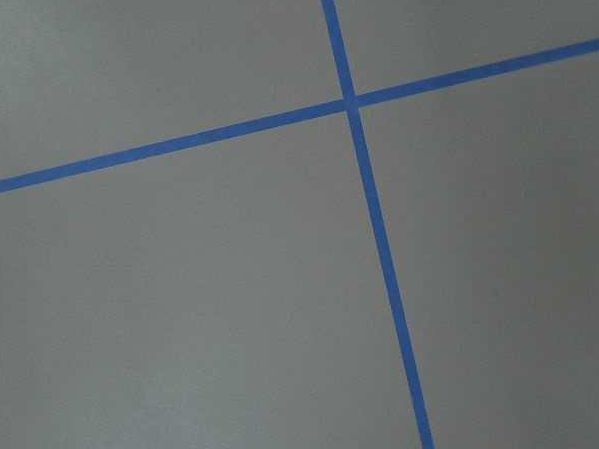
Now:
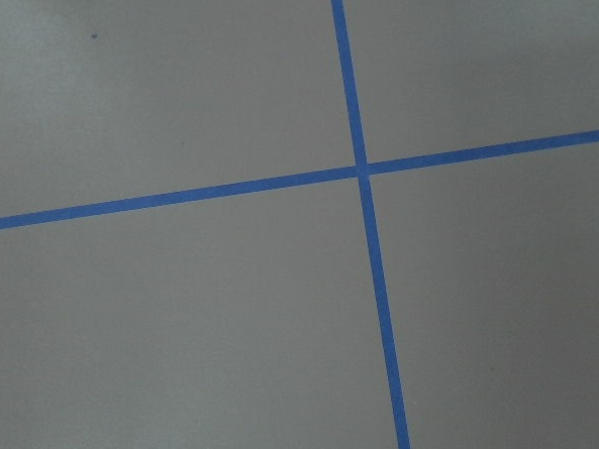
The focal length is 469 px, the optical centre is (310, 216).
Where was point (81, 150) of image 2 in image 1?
[51, 107]
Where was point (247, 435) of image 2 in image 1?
[257, 381]
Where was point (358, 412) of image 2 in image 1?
[364, 348]
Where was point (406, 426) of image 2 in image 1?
[413, 358]
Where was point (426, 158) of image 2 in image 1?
[417, 85]
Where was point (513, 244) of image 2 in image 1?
[512, 168]
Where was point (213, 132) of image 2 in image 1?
[189, 75]
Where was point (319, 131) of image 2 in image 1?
[302, 65]
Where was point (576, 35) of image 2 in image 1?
out of view
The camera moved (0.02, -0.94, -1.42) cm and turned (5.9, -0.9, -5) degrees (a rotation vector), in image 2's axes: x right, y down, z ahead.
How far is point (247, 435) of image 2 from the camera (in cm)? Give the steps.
Same point in image 1: (257, 381)
Lens distortion: small
Without the rotation = (257, 381) rotated by (-5.9, 0.9, 5) degrees = (245, 432)
Disparity in y = 432 - 435 = -3 px, too small to triangulate
Estimated depth ~ 40.4 cm
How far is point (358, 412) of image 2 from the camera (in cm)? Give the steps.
Same point in image 1: (364, 348)
Lens distortion: small
Without the rotation = (364, 348) rotated by (-5.9, 0.9, 5) degrees = (359, 407)
Disparity in y = 407 - 412 = -5 px, too small to triangulate
Estimated depth ~ 40.2 cm
